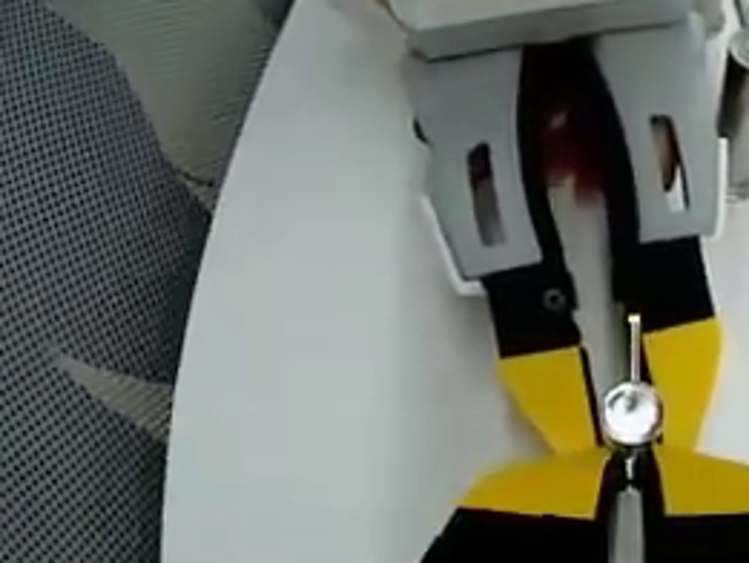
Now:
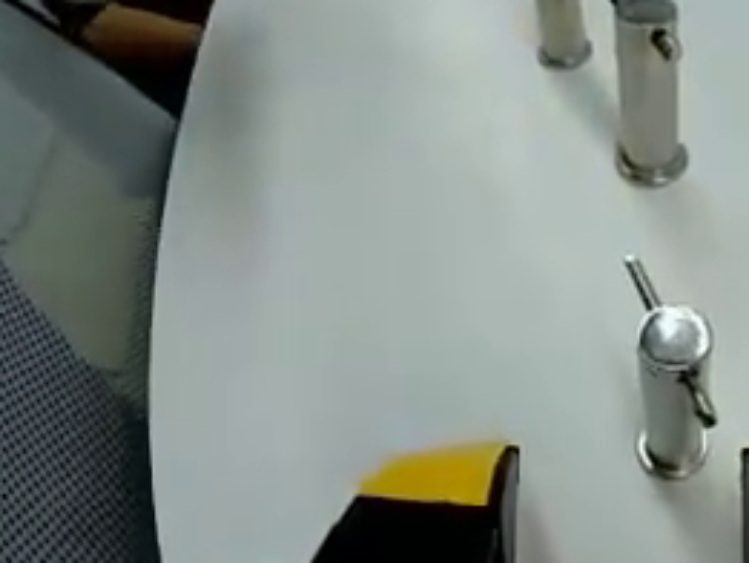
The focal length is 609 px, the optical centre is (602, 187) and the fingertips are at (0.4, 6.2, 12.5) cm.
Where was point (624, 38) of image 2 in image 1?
[733, 69]
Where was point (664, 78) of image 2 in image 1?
out of view
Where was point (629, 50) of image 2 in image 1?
[738, 77]
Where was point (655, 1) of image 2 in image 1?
out of view
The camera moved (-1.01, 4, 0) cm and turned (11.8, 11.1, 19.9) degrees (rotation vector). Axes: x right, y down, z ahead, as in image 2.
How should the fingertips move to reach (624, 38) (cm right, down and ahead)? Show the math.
Same point in image 1: (733, 69)
Lens distortion: small
Corrected for the turn = (733, 69) rotated by (-11.8, -11.1, -19.9) degrees = (589, 179)
Shift in y = 179 − 38 = 141 px
Pixels from centre = 179 − 187 = -8 px
Depth = (focal length × move down − pixels from centre × move ahead) / shift = (609 × 4 − (-8) × 0) / 141 = (2436 − 0) / 141 = 2436 / 141 = 17.3 cm
Right of the camera = (x − centre x) × depth / focal length = (624 − 602) × 17.3 / 609 = 0.6 cm
Down from the camera = (y − centre y) × depth / focal length = (38 − 187) × 17.3 / 609 = -4.2 cm
Offset = (right, down, depth) − fingertips = (0.6, -4.2, 17.3) − (0.4, 6.2, 12.5) = (0.2, -10.4, 4.8) cm
Between the fingers? no
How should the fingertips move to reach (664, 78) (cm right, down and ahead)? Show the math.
Same point in image 1: out of view, so can't triangulate
Depth ≈ 18.4 cm
Right of the camera = (x − centre x) × depth / focal length = (664 − 602) × 18.4 / 609 = 1.9 cm
Down from the camera = (y − centre y) × depth / focal length = (78 − 187) × 18.4 / 609 = -3.3 cm
Offset = (right, down, depth) − fingertips = (1.9, -3.3, 18.4) − (0.4, 6.2, 12.5) = (1.5, -9.5, 5.9) cm
Between the fingers? no
